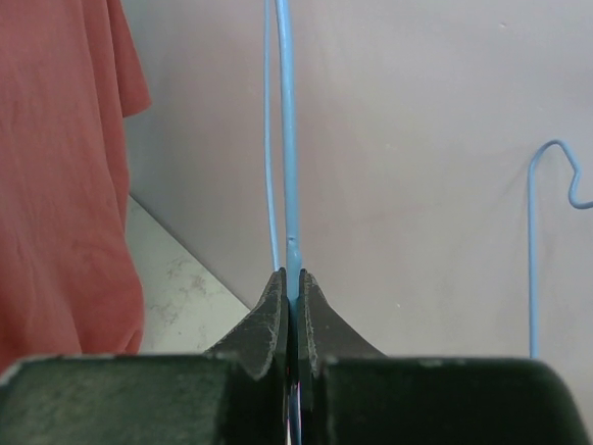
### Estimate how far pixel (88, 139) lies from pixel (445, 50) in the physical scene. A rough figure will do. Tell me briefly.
Roughly 31 cm.

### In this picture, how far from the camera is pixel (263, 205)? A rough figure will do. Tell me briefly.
The depth is 51 cm.

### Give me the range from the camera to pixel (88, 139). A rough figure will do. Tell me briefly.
35 cm.

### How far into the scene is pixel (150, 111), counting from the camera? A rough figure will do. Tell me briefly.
58 cm, roughly.

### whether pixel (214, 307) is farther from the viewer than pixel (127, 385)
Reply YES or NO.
YES

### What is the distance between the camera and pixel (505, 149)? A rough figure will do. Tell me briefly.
Approximately 31 cm.

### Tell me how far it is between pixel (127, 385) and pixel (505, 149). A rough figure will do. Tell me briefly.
34 cm or so.

